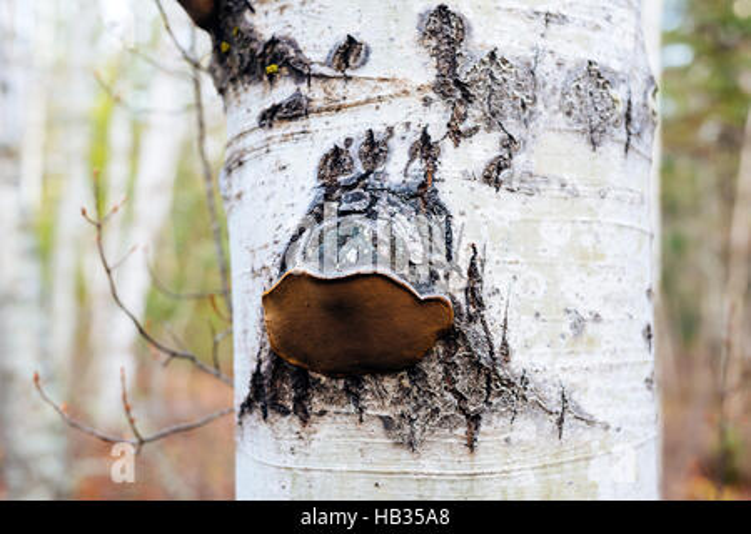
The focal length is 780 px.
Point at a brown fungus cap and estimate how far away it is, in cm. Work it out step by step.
Position in the image: (352, 322)
Endpoints: (266, 317), (449, 326)
Apparent size = sqrt((449 - 266)**2 + (326 - 317)**2) = 183 px
True size ~ 11.5 cm
Depth = focal length * true size / apparent size = 780 * 11.5 / 183 = 49.0 cm
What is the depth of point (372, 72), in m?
0.534
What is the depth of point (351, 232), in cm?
50.4
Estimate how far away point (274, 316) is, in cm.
50.0
